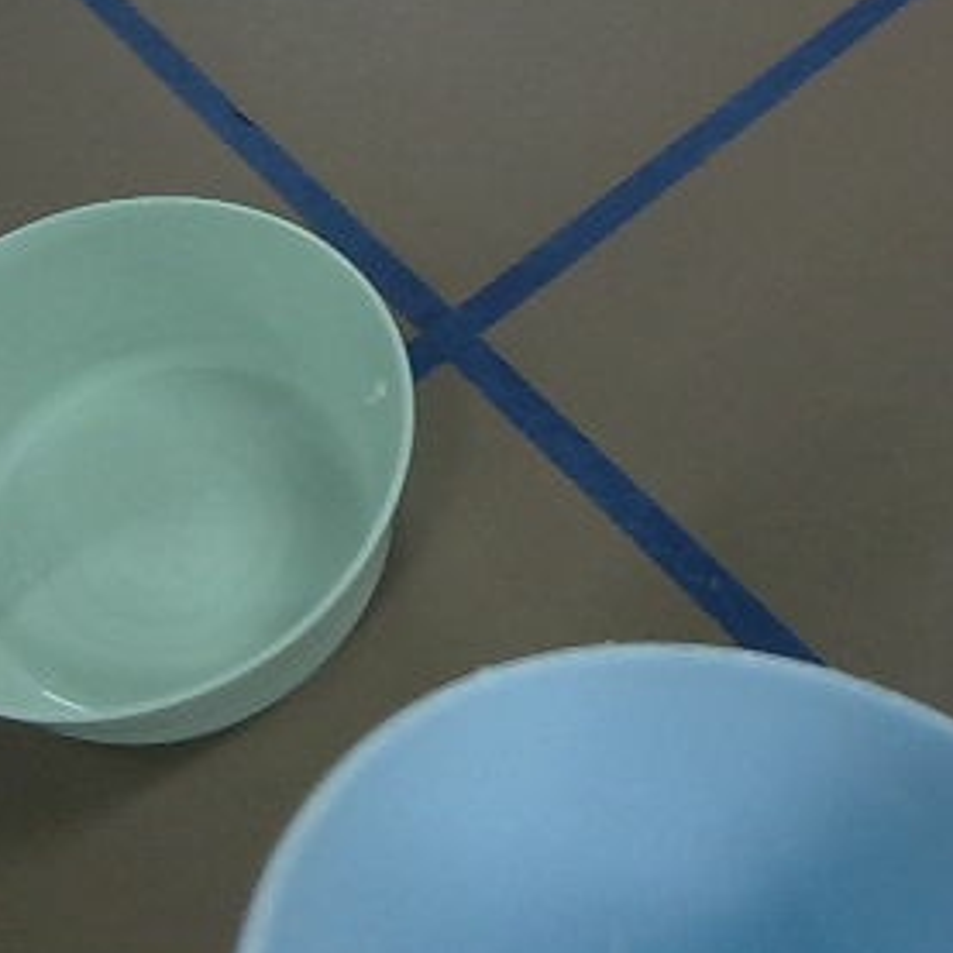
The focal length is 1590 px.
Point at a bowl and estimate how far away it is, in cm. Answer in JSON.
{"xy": [115, 466], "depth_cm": 35.9}
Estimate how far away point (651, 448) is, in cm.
35.6
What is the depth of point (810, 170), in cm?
39.8
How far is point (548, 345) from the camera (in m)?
0.374
